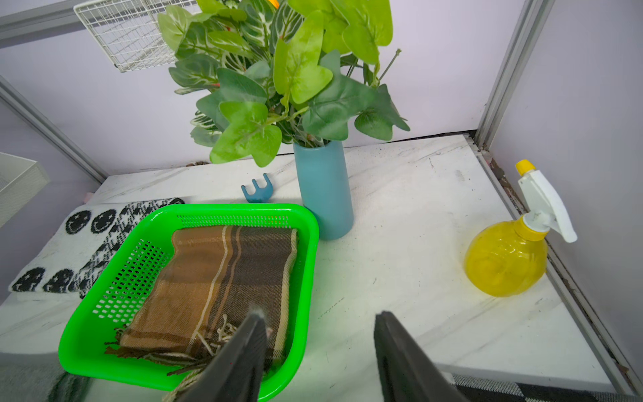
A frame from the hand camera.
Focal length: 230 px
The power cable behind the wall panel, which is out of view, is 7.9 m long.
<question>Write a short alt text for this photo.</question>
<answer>A gripper reaches over a white marbled surface with a green basket, a leafy plant in a blue vase and a yellow spray bottle.</answer>
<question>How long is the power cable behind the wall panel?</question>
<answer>7.9 m</answer>
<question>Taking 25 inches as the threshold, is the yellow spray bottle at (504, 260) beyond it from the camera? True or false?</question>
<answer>False</answer>
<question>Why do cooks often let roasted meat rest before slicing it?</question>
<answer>Resting helps the meat hold on to more of its juices when it is cut.</answer>
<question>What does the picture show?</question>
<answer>It shows a tabletop with a brown striped cloth in a green basket, a blue vase of green leaves, a yellow spray bottle and a small blue rake-like item, with dark gripper fingers at the bottom.</answer>
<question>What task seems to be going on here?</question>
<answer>The gripper may be putting the brown fringed cloth into the basket or taking it out, though a single photo can't confirm which.</answer>
